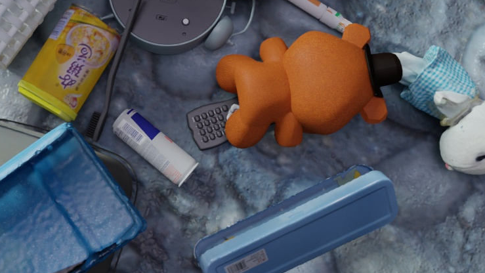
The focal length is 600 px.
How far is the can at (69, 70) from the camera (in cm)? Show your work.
Endpoints: (99, 18), (43, 107)
Real size ≈ 10.8 cm
Size in the image = √((99 - 43)² + (107 - 18)²) = 105 px
Distance = focal length · real size / size in the image = 600 · 10.8 / 105 = 61.7 cm
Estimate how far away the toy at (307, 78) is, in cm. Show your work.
Endpoints: (222, 88), (398, 59)
Real size ≈ 17.5 cm
Size in the image = √((398 - 222)² + (88 - 59)²) = 178 px
Distance = focal length · real size / size in the image = 600 · 17.5 / 178 = 59.0 cm
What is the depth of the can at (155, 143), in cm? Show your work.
Endpoints: (118, 116), (189, 176)
Real size ≈ 9.7 cm
Size in the image = √((189 - 118)² + (176 - 116)²) = 93 px
Distance = focal length · real size / size in the image = 600 · 9.7 / 93 = 62.6 cm
